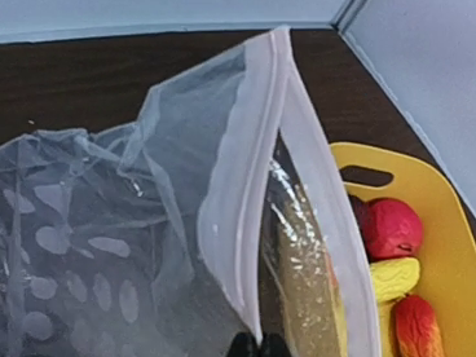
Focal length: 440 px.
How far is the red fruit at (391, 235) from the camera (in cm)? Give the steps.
True size ≈ 7.2 cm
Edges: (391, 199), (391, 258)
Apparent size = 258 - 199 = 59 px
Distance = focal length · true size / apparent size = 440 · 7.2 / 59 = 53.7 cm
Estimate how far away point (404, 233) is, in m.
0.49
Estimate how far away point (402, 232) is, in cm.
49.5
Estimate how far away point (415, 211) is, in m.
0.53
